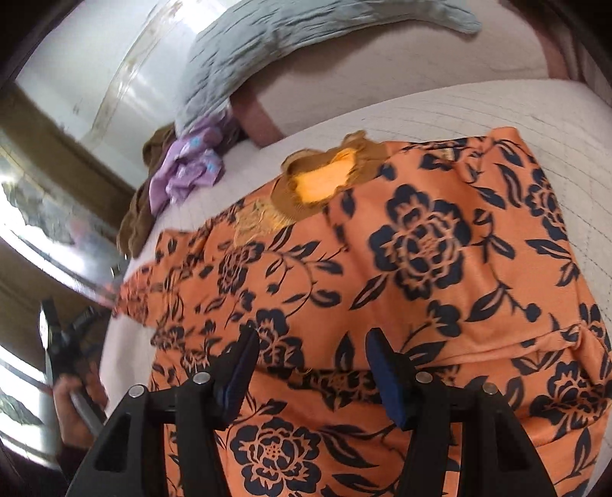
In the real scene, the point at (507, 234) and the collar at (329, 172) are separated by 19.2 centimetres, point to point.
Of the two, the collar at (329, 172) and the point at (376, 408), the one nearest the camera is the point at (376, 408).
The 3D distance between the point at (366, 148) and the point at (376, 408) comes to 24.1 centimetres.
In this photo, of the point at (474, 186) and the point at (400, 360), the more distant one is the point at (474, 186).
